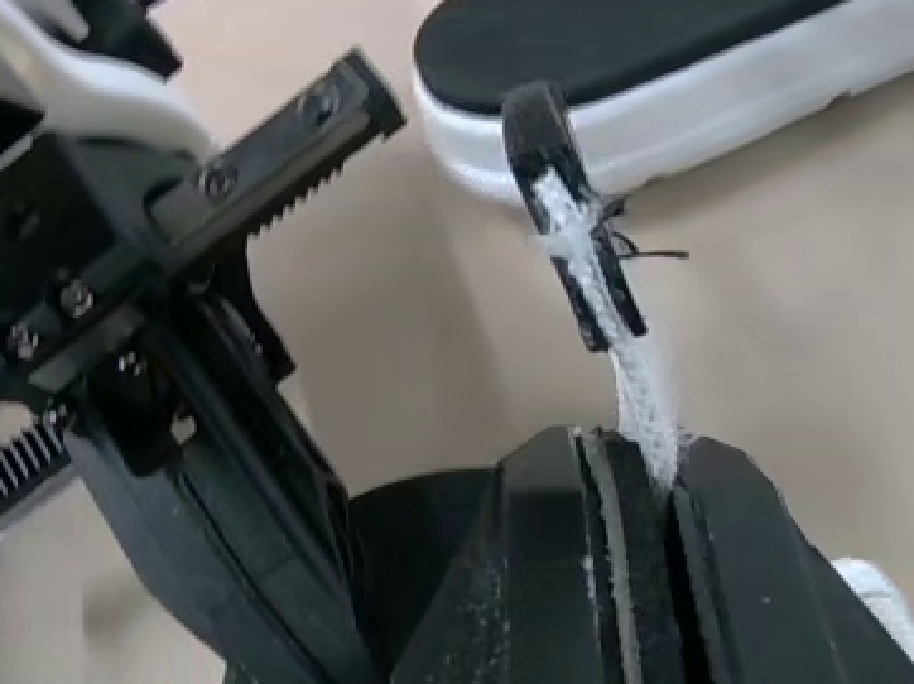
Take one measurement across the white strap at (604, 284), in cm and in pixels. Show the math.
True size: about 3.3 cm
Edge pixels: (522, 91), (678, 458)
Size in pixels = sqrt((678 - 522)^2 + (458 - 91)^2) = 399 px
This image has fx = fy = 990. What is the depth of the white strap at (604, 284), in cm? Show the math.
Depth = focal length * true size / size in pixels = 990 * 3.3 / 399 = 8.2 cm
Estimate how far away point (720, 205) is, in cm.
21.8
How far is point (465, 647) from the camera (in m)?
0.065
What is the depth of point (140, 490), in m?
0.150
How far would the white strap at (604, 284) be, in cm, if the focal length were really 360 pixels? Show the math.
Depth = focal length * true size / size in pixels = 360 * 3.3 / 399 = 3.0 cm
